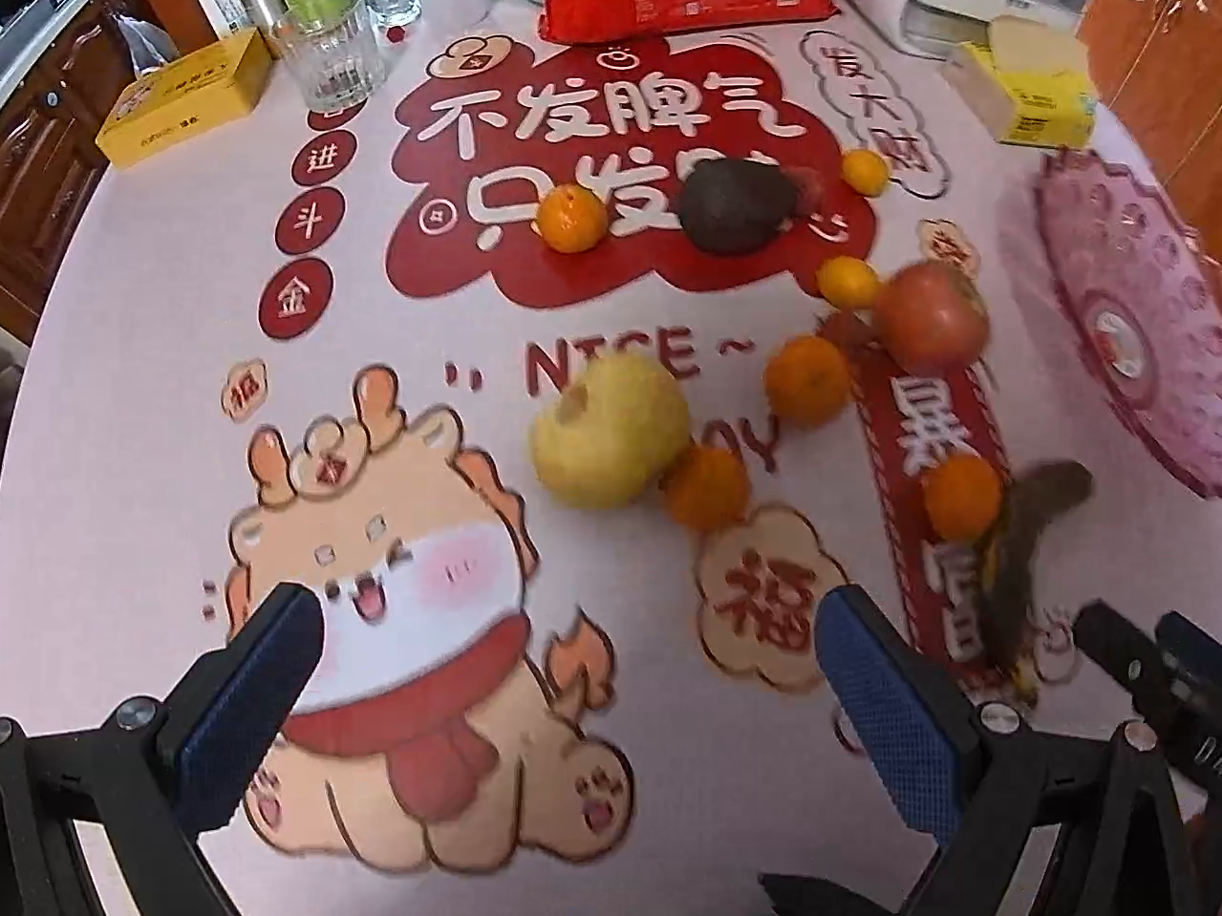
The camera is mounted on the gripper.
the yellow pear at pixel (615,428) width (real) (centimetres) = 7.1
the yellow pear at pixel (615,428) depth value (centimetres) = 23.4
